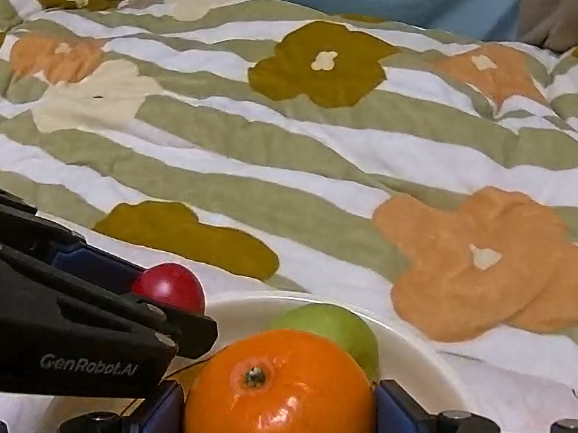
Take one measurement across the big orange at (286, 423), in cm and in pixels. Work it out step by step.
Actual span ≈ 4.8 cm
Edge pixels: (183, 423), (374, 423)
Apparent span = 374 - 183 = 191 px
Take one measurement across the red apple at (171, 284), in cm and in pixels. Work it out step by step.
Actual span ≈ 2.8 cm
Edge pixels: (139, 275), (203, 293)
Apparent span = √((203 - 139)² + (293 - 275)²) = 66 px
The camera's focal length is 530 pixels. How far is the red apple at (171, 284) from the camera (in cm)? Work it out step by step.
Depth = focal length · actual span / apparent span = 530 · 2.8 / 66 = 22.5 cm
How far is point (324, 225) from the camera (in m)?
0.616
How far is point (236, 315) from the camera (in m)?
0.265
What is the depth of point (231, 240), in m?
0.615
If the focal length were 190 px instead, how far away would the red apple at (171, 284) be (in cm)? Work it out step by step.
Depth = focal length · actual span / apparent span = 190 · 2.8 / 66 = 8.1 cm
